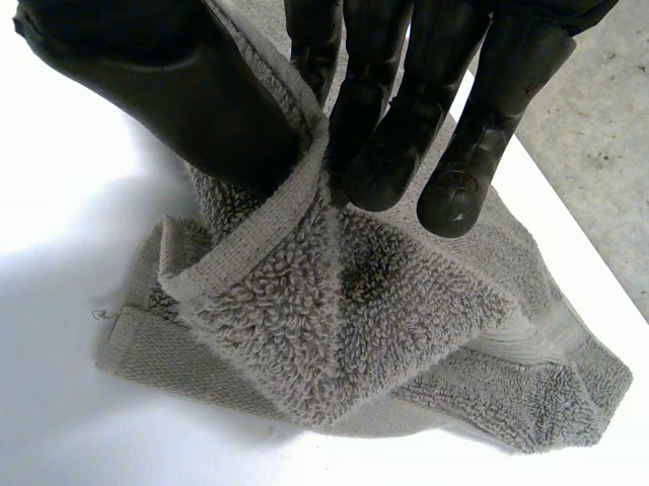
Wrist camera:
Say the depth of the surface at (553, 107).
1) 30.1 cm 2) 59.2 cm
2

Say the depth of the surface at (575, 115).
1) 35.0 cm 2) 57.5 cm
2

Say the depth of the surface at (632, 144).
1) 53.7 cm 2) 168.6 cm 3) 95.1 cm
1

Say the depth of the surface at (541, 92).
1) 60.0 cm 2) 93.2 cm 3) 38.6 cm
1

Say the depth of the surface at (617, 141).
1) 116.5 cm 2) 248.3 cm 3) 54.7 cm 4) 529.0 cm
3

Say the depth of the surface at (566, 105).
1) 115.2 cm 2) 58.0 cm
2

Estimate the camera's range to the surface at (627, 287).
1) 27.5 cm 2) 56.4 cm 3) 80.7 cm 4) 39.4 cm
2

